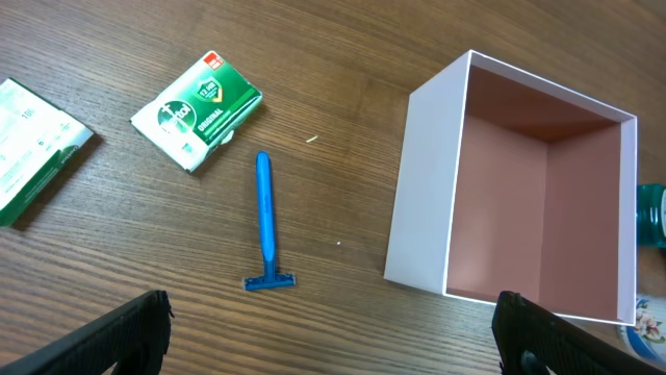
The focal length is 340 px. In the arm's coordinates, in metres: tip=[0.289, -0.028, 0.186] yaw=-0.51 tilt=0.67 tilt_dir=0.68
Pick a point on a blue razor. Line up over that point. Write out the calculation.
Blue razor: pixel (272, 280)
Where the gripper would land: (264, 264)
Offset right in the image ≈ 0.007 m
Offset up in the image ≈ -0.012 m
Image right, in the arm's axes = (cos(yaw), sin(yaw)) = (cos(-0.51), sin(-0.51)) = (0.873, -0.488)
Image up, in the arm's axes = (-sin(yaw), cos(yaw)) = (0.488, 0.873)
Move = offset right · image right + offset up · image up = 0.007 · (0.873, -0.488) + (-0.012) · (0.488, 0.873) = (0.000, -0.014) m
Target = tip + move = (0.289, -0.028) + (0.000, -0.014) = (0.289, -0.042) m
Length of the move = √(0.000² + (-0.014)²) = 0.014 m
Lined up to begin with (within 0.02 m)? 0.014 < 0.02, so yes
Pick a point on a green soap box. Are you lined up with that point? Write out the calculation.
Green soap box: pixel (195, 114)
Where the gripper would land: (264, 264)
Offset right in the image ≈ -0.059 m
Offset up in the image ≈ 0.115 m
Image right, in the arm's axes = (cos(yaw), sin(yaw)) = (cos(-0.51), sin(-0.51)) = (0.873, -0.488)
Image up, in the arm's axes = (-sin(yaw), cos(yaw)) = (0.488, 0.873)
Move = offset right · image right + offset up · image up = -0.059 · (0.873, -0.488) + 0.115 · (0.488, 0.873) = (0.005, 0.129) m
Target = tip + move = (0.289, -0.028) + (0.005, 0.129) = (0.294, 0.101) m
Length of the move = √(0.005² + 0.129²) = 0.129 m
Lined up (within 0.02 m)? 0.129 ≥ 0.02, so no
